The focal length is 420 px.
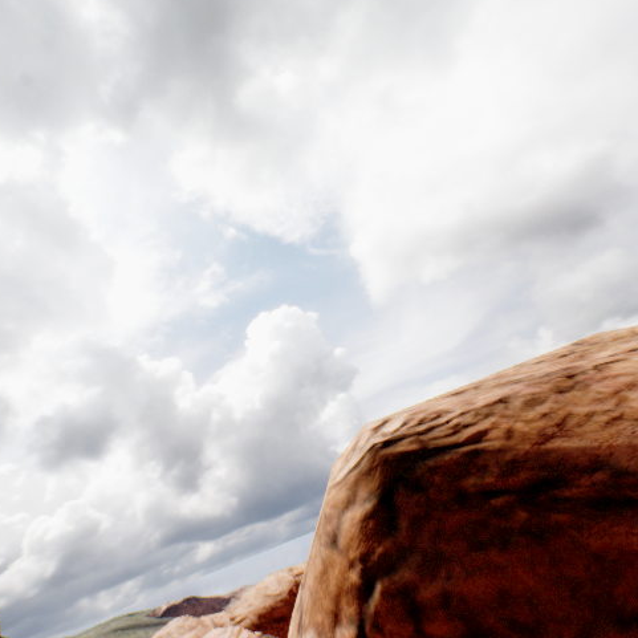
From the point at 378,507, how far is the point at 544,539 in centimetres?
143

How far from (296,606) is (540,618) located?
3.81 meters

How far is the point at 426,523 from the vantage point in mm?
4072

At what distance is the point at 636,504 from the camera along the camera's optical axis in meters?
3.73

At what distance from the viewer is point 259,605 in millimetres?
28033

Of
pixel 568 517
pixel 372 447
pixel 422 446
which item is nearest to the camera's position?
pixel 568 517

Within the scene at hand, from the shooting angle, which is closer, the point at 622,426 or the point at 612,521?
the point at 612,521

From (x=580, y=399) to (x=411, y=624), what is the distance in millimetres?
3331

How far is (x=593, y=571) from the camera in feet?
11.2

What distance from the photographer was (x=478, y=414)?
539cm

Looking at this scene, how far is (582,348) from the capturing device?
983 centimetres

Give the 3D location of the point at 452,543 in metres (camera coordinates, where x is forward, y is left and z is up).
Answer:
(3.89, -1.17, -2.03)

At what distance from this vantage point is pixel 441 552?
3877mm

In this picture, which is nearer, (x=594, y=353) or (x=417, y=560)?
(x=417, y=560)

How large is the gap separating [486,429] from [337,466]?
2040 millimetres

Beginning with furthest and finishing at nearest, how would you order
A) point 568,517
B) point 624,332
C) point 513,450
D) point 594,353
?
point 624,332 > point 594,353 > point 513,450 > point 568,517

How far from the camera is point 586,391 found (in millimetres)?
5634

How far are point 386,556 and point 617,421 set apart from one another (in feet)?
9.19

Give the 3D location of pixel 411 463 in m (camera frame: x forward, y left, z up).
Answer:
(4.49, -0.93, -1.52)

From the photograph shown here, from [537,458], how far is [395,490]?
138 centimetres

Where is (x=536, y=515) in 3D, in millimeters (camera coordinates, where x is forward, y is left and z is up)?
(3795, -1829, -1698)

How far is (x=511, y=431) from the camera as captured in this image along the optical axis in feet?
15.7

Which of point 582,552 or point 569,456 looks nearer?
point 582,552
